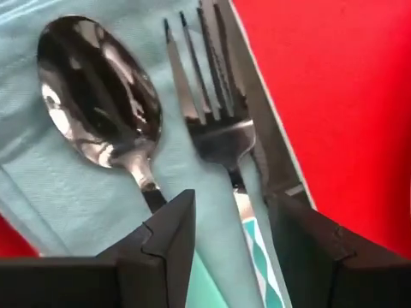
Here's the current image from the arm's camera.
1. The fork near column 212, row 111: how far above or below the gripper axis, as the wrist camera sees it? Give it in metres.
Up: 0.031 metres
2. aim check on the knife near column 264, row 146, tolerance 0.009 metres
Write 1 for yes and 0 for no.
0
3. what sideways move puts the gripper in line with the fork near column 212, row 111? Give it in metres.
Left: 0.009 metres
